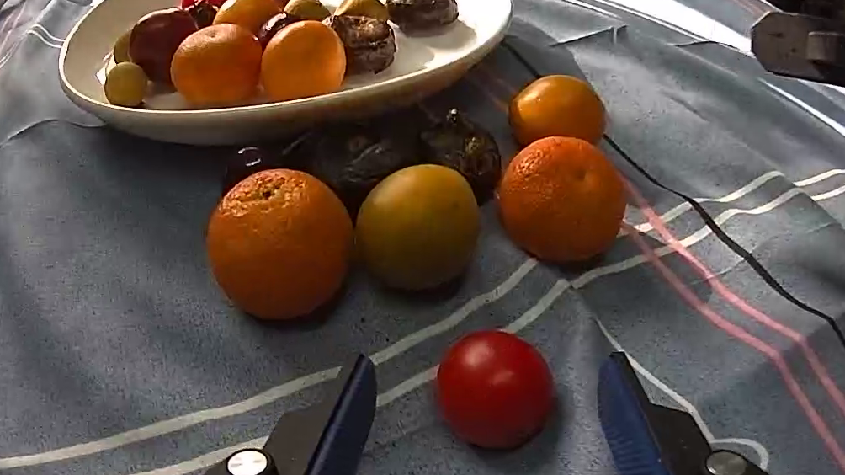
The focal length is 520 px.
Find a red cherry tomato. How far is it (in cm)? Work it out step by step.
Position in the image: (492, 381)
Opposite edges: (495, 331), (495, 448)
Span in the image = 448 - 331 = 117 px
Real span ≈ 3.0 cm
Depth = focal length × real span / span in the image = 520 × 3.0 / 117 = 13.3 cm
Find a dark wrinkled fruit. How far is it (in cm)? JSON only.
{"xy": [422, 8], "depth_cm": 26.8}
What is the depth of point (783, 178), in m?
0.220
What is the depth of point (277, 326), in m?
0.149
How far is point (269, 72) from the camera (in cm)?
19.6
